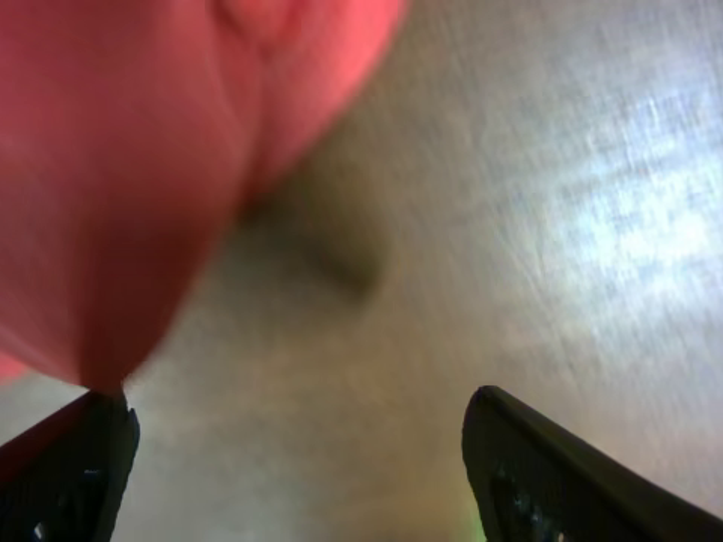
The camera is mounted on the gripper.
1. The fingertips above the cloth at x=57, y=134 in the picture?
No.
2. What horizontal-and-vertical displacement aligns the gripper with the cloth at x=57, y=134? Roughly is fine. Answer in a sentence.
The end effector points straight at the cloth after shifting 5 cm to the left and 6 cm up.
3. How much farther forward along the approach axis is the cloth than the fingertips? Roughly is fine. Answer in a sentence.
The approach-axis offset between the TCP and the cloth is 3 cm.
